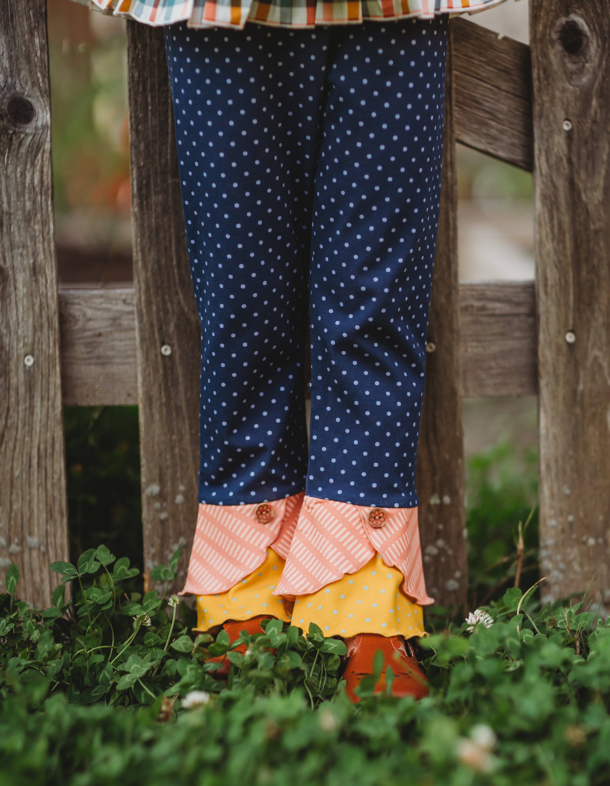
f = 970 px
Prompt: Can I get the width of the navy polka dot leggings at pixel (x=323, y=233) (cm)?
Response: 20.8 centimeters

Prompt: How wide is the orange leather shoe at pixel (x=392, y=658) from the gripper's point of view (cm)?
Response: 6.6 centimeters

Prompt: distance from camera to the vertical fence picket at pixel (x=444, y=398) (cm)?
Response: 97.6 centimeters

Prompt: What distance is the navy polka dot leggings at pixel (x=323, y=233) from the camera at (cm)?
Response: 83.5 centimeters

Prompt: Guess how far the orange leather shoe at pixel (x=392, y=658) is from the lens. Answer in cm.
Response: 78.6 centimeters

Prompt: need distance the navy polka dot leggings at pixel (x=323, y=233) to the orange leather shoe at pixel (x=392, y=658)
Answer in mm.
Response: 359 millimeters

